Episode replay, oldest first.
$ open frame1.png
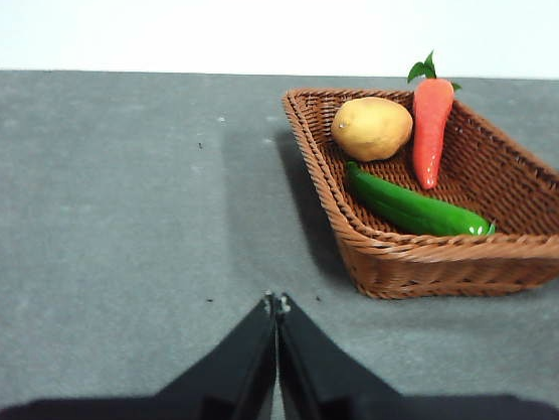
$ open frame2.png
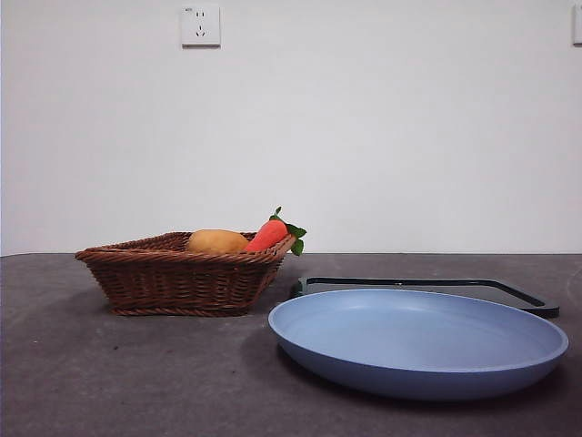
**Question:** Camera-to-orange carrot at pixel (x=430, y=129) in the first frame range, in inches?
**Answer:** 17.9

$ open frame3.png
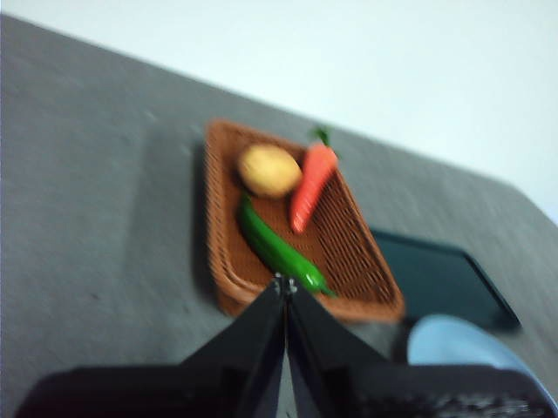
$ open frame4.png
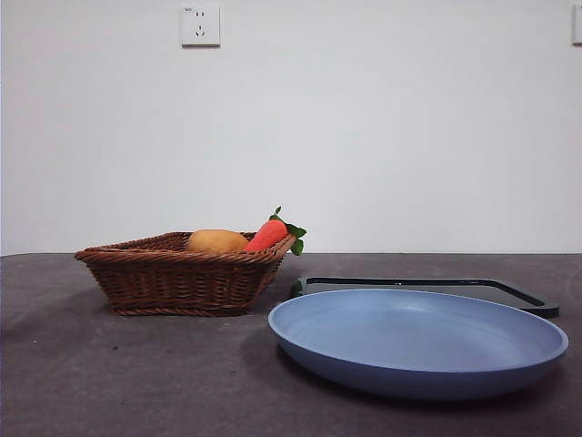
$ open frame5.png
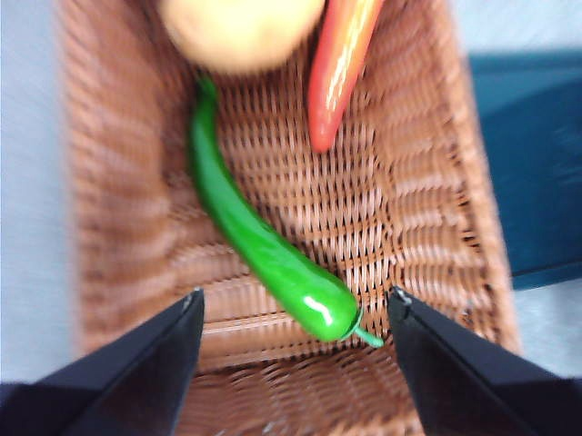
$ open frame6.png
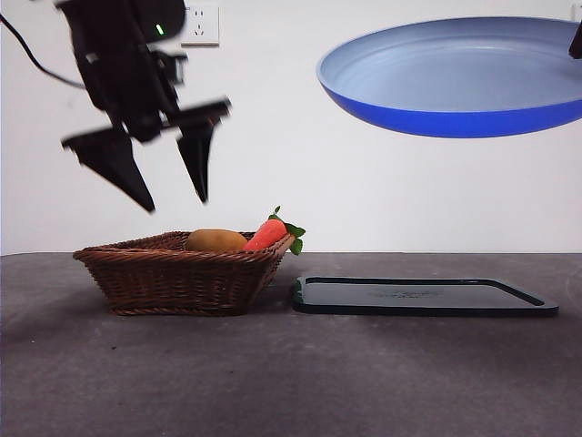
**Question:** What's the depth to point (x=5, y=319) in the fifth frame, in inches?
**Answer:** 9.1

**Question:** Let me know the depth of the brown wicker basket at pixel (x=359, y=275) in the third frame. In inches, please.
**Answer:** 17.0

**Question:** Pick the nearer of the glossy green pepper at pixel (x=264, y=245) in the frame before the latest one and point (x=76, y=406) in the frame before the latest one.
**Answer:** point (x=76, y=406) in the frame before the latest one

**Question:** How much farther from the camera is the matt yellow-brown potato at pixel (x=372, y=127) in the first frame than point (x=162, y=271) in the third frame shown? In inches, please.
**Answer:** 2.6

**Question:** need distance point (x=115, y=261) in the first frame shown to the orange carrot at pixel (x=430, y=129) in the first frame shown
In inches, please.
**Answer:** 12.5

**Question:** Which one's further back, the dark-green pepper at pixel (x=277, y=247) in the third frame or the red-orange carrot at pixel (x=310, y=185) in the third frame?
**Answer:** red-orange carrot

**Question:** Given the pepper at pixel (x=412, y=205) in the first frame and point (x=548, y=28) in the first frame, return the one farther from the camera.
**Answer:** point (x=548, y=28) in the first frame

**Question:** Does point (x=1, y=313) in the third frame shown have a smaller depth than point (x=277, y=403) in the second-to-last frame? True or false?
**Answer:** False.

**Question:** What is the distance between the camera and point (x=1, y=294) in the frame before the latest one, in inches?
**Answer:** 9.2

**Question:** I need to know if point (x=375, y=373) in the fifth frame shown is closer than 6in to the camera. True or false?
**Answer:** False.

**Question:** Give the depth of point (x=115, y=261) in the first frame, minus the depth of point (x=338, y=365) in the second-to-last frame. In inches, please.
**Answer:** 4.1

